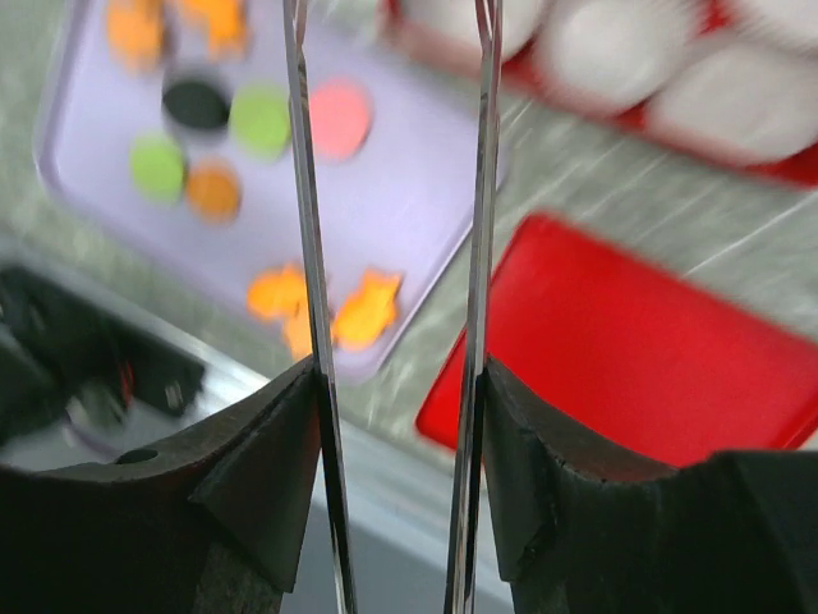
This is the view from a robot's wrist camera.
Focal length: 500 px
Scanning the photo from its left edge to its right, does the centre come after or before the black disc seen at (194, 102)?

after

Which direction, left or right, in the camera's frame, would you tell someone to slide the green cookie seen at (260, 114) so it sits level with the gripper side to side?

right

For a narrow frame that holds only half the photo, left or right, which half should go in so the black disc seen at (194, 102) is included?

left

